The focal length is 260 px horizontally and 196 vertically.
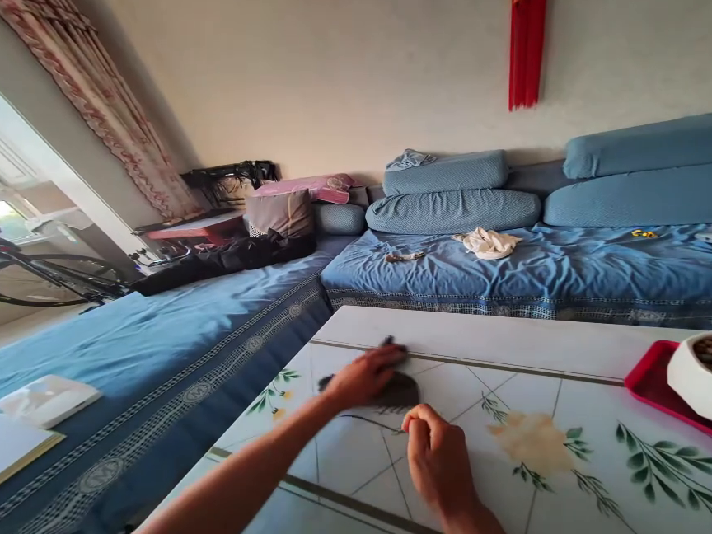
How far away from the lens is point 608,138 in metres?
0.88

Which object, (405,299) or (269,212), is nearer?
(405,299)

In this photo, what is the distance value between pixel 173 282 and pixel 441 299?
1323 millimetres

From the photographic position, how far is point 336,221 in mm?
1520

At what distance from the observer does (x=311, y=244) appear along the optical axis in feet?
4.77

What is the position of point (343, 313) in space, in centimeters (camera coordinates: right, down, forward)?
(-3.0, 16.4, 70.4)

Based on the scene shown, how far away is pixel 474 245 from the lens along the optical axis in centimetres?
101.9

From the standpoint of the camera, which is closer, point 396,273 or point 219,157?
point 396,273

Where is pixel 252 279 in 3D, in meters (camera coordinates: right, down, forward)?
(-0.461, 0.074, 1.250)

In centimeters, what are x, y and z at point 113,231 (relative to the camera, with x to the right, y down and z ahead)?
(-178.5, -35.0, 220.0)

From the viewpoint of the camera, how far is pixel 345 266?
1140 mm

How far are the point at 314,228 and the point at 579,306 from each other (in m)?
1.33

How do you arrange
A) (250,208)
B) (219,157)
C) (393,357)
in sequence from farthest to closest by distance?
(219,157) > (250,208) > (393,357)

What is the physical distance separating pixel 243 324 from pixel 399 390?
2.108ft

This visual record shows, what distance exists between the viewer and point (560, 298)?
2.439 ft

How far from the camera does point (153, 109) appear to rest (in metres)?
1.89

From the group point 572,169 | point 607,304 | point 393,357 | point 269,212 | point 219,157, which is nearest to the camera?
point 393,357

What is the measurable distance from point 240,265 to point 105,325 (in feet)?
1.83

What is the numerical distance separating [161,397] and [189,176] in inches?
91.21

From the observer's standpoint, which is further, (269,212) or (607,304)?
(269,212)

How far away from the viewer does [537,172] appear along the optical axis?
1086 millimetres

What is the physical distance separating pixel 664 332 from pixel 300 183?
5.474 feet

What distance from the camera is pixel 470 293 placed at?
86.4 centimetres
